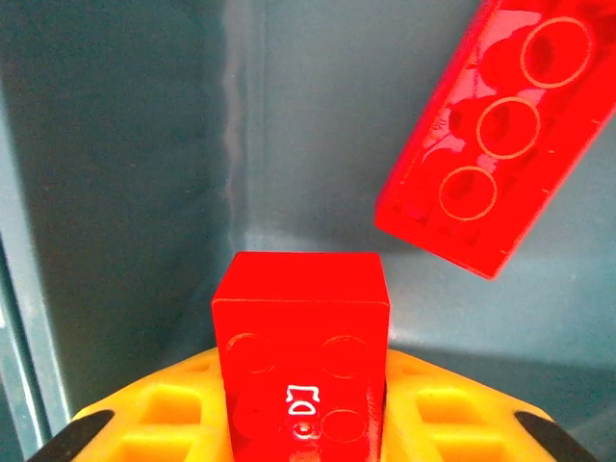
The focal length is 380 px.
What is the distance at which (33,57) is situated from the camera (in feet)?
0.184

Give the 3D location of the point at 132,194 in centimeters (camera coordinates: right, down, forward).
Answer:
(-3.9, -0.7, 8.1)

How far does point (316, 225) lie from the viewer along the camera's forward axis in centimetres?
11.7

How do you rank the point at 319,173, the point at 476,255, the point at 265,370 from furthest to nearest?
the point at 319,173 → the point at 476,255 → the point at 265,370

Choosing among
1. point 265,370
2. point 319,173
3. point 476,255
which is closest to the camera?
point 265,370

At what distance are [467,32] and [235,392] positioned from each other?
0.096 meters

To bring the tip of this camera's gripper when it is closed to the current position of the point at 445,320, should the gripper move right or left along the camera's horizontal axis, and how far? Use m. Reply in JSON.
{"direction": "right", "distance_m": 0.043}

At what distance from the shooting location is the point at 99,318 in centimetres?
7.6

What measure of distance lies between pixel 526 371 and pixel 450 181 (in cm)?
7.9

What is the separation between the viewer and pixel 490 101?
0.079 metres

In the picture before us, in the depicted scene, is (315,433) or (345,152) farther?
(345,152)

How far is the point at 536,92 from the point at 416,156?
2.7 centimetres

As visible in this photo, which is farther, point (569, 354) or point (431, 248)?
point (569, 354)

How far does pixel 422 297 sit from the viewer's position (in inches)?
4.70

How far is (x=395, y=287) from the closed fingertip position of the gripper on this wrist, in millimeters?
40

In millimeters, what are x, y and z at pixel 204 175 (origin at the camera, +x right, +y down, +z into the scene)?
(-31, -15, 109)

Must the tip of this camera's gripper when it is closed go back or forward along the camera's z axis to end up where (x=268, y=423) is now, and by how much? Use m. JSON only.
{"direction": "back", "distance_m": 0.022}

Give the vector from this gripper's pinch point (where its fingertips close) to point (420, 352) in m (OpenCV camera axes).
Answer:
(0.036, 0.007, 0.033)

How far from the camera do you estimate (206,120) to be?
105mm

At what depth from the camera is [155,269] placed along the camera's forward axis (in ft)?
0.302

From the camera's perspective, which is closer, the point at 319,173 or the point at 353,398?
the point at 353,398

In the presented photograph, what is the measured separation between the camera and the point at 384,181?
4.27 inches

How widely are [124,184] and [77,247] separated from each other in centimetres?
1.7

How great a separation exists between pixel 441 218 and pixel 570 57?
40 millimetres

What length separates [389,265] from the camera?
0.385ft

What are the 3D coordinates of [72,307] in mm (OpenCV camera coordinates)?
(-44, 15, 69)
